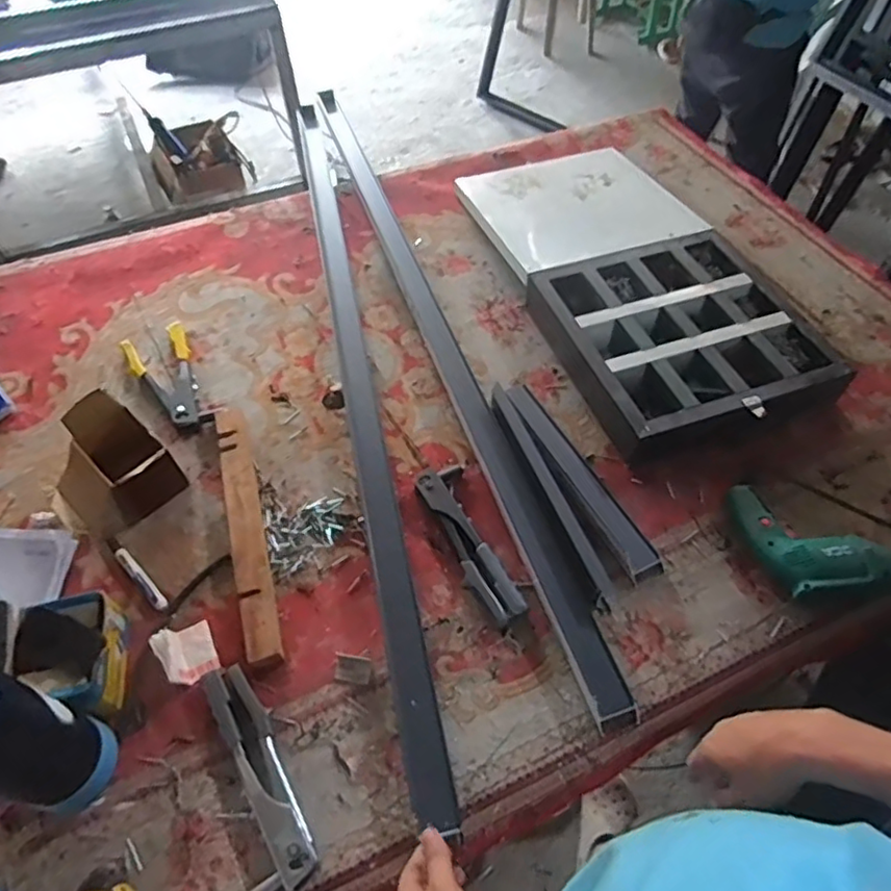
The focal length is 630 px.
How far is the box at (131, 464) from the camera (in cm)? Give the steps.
Edge pixels: (67, 410), (147, 517)
Real span ≈ 18.6 cm
Span in the image = √((147 - 67)² + (517 - 410)²) = 134 px
Distance = focal length × real span / span in the image = 630 × 18.6 / 134 = 87.4 cm
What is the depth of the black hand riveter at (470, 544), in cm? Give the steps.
Edge pixels: (429, 470), (511, 622)
Real span ≈ 23.9 cm
Span in the image = √((511 - 429)² + (622 - 470)²) = 173 px
Distance = focal length × real span / span in the image = 630 × 23.9 / 173 = 87.0 cm
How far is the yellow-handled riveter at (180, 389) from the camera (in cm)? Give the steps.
Edge pixels: (167, 326), (202, 424)
Real span ≈ 17.5 cm
Span in the image = √((202 - 167)² + (424 - 326)²) = 104 px
Distance = focal length × real span / span in the image = 630 × 17.5 / 104 = 106.0 cm
